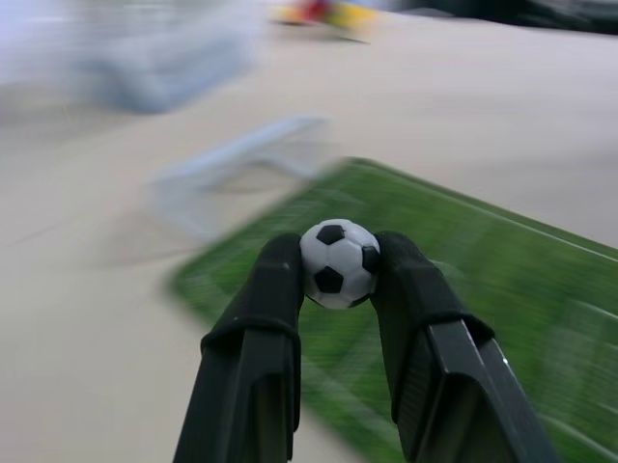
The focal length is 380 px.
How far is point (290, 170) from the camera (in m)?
0.33
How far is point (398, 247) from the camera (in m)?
0.09
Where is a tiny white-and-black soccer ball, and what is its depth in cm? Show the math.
Pixel: (340, 264)
Opposite edges: (339, 219), (339, 309)
Size in pixels = 309 − 219 = 90 px
True size ≈ 2.2 cm
Distance from the camera = focal length × true size ÷ size in pixels = 380 × 2.2 ÷ 90 = 9.3 cm
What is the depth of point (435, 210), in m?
0.28
